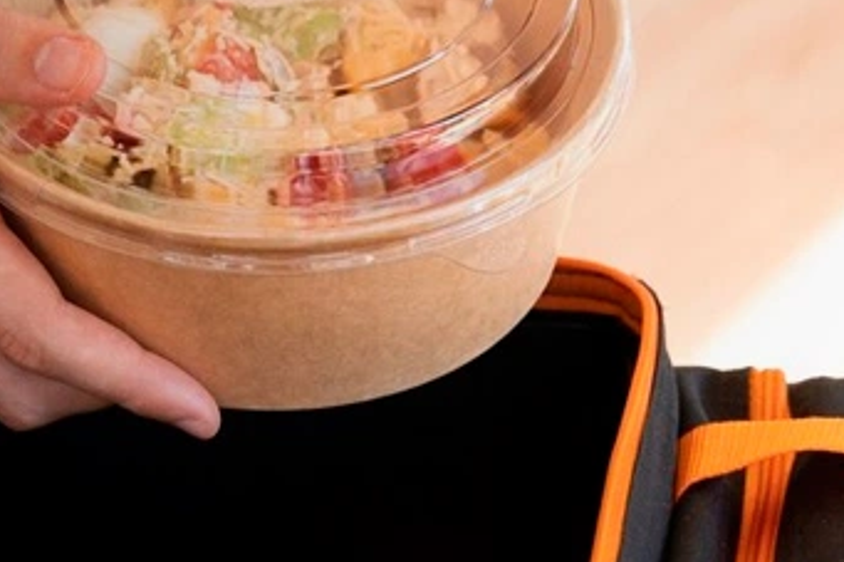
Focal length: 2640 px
Could you work out the distance between the salad located at (273, 90) and the kraft paper bowl located at (372, 229)? Use centimeters. Tell me briefly.
Looks like 5.6cm.
